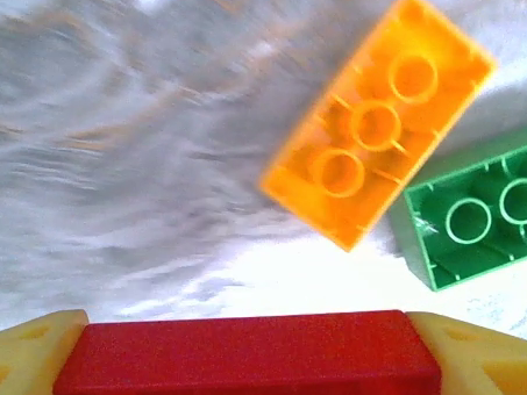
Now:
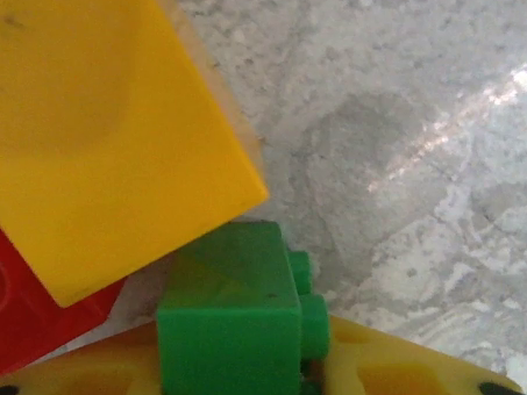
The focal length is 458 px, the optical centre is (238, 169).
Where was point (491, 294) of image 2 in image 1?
out of view
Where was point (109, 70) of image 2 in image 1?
out of view
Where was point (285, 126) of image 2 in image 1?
out of view
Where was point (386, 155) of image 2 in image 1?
out of view
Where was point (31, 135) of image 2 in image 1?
out of view
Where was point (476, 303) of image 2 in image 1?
out of view
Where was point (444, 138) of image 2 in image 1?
out of view
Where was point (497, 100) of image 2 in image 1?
out of view
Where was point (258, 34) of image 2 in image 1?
out of view
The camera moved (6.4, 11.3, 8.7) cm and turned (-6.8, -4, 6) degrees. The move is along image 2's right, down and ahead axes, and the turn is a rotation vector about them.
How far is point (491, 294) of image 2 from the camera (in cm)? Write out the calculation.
Match in image 1: out of view, so can't triangulate
Estimated depth ≈ 9.4 cm
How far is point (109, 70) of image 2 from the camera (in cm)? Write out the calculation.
Match in image 1: out of view, so can't triangulate
Estimated depth ≈ 5.2 cm
